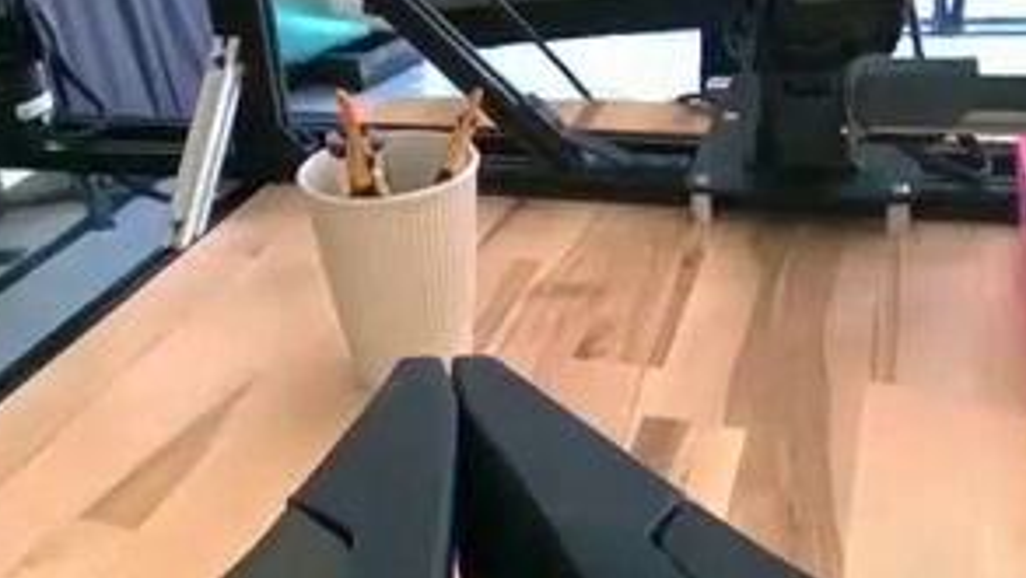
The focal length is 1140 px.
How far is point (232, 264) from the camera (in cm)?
70.1
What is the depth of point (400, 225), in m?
0.49
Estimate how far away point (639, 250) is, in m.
0.65
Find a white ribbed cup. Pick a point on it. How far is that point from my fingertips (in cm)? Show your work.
Where the fingertips would meet: pixel (470, 398), depth ≈ 10.9 cm
White ribbed cup: pixel (393, 239), depth ≈ 49.5 cm
Forward = object depth - fingertip depth = 49.5 - 10.9 = 38.6 cm
Right of the fingertips ≈ 0.4 cm
Down from the fingertips ≈ -0.3 cm
Straight-line distance = √(forward² + right² + down²) = √(38.6² + 0.4² + (-0.3)²) = 38.6 cm
